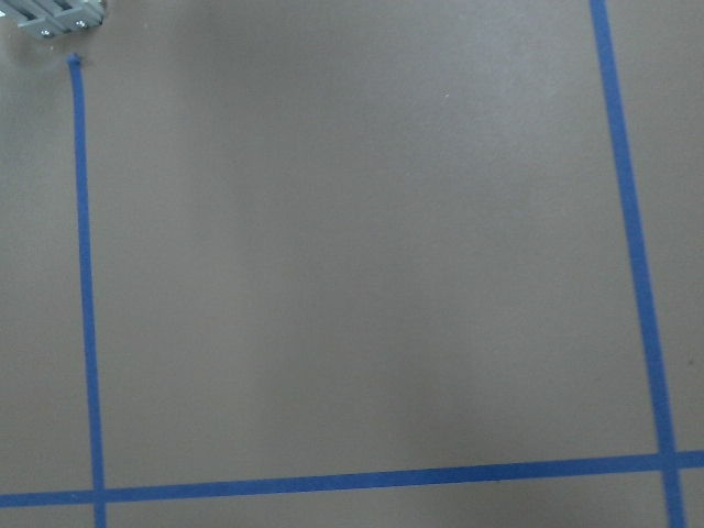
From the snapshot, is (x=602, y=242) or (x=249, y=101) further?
(x=249, y=101)

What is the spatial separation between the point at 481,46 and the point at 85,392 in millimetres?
392

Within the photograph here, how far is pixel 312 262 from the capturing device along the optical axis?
366 millimetres

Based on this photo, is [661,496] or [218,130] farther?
[218,130]

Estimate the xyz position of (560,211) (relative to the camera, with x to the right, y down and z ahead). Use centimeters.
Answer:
(13.8, -3.3, 33.6)

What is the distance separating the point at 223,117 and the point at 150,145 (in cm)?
6.5

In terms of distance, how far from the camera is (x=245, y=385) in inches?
14.46

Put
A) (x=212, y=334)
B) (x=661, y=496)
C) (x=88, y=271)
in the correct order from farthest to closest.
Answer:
(x=88, y=271)
(x=212, y=334)
(x=661, y=496)

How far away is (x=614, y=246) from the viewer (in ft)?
1.074

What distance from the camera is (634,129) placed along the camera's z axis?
0.332m

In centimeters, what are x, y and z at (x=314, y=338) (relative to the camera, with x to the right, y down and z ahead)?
(-2.7, 5.4, 36.0)

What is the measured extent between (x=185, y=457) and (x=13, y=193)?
262 mm

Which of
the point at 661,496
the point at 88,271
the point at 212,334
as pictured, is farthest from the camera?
the point at 88,271

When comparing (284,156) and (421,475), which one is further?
(284,156)

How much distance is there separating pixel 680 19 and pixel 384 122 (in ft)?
0.673

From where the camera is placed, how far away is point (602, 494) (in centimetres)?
31.5

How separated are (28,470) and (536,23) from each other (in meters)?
0.506

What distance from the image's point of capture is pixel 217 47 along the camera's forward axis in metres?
0.397

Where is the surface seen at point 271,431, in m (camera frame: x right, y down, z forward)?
(-0.058, 0.121, 0.360)

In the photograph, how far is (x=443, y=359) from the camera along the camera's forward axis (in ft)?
1.121

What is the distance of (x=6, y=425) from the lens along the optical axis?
40.3cm

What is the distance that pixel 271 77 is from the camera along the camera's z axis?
0.386 m

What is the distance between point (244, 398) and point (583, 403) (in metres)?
0.229
